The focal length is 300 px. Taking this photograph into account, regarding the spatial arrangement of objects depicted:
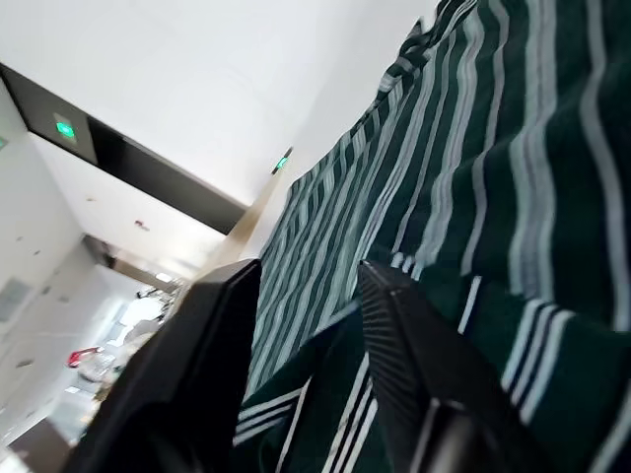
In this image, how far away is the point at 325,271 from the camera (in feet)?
0.79

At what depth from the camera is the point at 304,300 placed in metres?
0.25

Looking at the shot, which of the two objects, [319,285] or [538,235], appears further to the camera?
[319,285]

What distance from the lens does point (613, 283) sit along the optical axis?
0.09 meters

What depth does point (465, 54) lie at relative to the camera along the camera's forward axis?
21.4 centimetres

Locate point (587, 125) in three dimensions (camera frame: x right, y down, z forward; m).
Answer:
(0.107, -0.050, 0.117)

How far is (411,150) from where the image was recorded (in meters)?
0.22

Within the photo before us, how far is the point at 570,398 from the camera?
0.09m

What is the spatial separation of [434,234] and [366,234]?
0.06 m

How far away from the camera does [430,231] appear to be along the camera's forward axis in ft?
0.53

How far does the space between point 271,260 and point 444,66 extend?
27.7 cm

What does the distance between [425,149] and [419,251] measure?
8.4 cm

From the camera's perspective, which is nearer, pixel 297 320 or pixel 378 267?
pixel 378 267

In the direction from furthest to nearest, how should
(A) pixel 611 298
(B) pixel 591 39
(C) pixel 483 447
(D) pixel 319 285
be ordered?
(D) pixel 319 285 → (B) pixel 591 39 → (A) pixel 611 298 → (C) pixel 483 447

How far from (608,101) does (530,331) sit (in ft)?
0.31

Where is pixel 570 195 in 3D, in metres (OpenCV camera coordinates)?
(0.096, -0.021, 0.112)

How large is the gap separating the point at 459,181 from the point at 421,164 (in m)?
0.05

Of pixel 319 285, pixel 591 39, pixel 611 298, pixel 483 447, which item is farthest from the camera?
pixel 319 285

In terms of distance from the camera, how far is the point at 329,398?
0.16 metres

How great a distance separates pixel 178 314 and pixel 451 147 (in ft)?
0.59

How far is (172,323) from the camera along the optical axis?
65 millimetres

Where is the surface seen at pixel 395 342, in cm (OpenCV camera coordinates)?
(1.7, 1.9, 6.4)

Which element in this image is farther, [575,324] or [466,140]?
[466,140]
